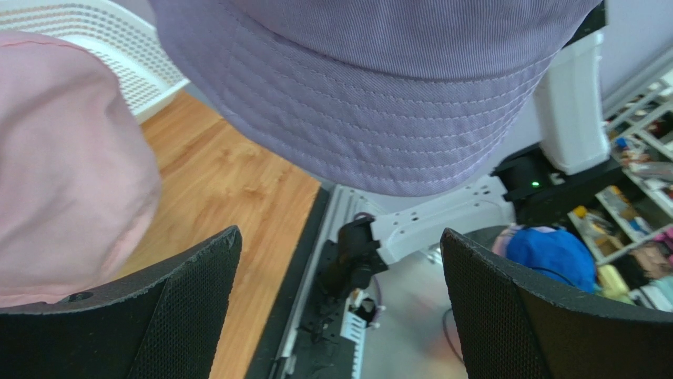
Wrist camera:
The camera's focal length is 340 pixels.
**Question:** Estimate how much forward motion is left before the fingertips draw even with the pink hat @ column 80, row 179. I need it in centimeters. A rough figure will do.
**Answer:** 5 cm

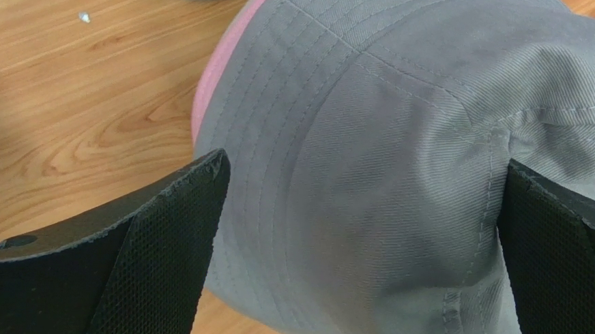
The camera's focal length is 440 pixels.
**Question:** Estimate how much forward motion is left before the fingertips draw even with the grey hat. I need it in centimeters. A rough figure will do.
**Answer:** 2 cm

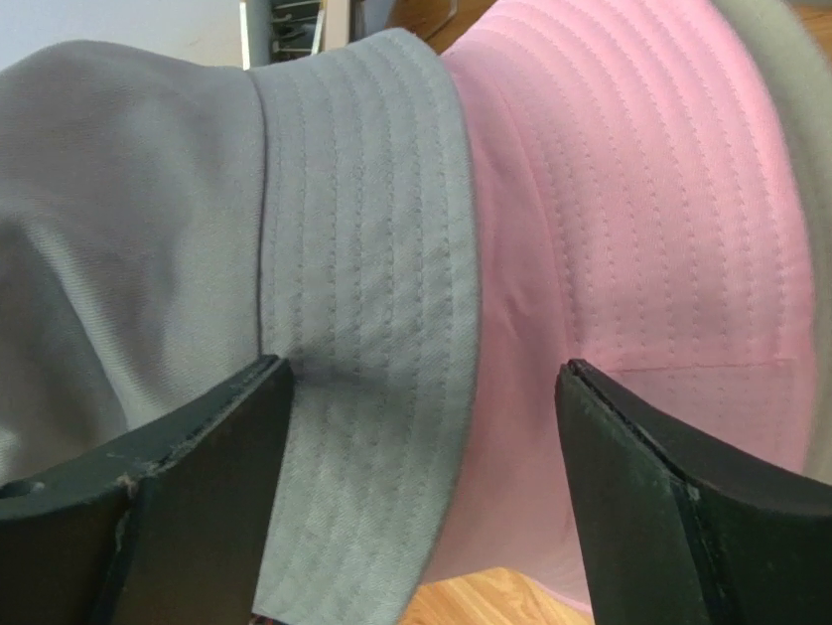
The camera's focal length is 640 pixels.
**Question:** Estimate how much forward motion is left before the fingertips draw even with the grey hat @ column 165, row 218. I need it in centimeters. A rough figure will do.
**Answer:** 2 cm

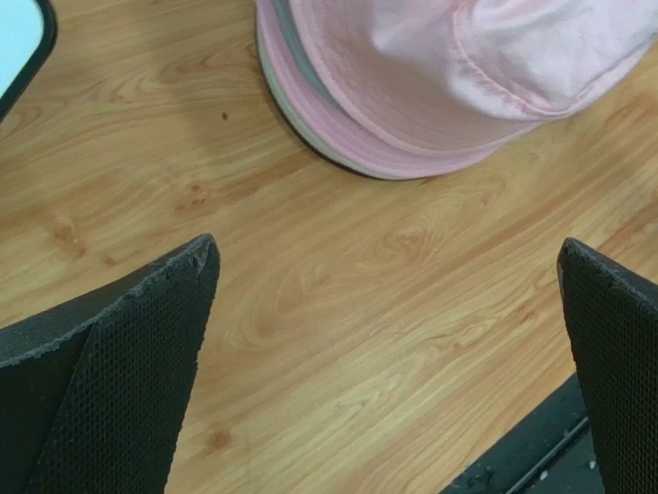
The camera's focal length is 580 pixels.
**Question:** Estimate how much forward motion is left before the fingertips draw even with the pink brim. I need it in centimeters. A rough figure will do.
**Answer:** 20 cm

